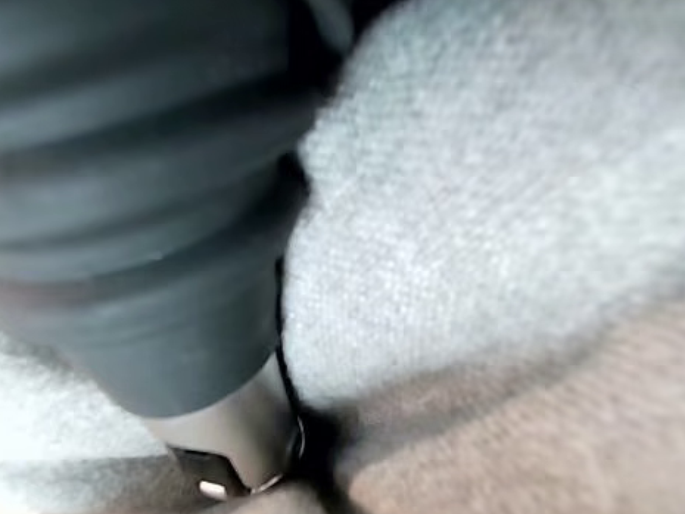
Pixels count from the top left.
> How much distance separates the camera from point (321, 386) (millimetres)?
73
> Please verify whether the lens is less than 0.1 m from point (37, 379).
yes
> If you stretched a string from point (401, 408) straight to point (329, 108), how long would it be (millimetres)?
45
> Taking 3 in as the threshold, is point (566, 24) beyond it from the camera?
no
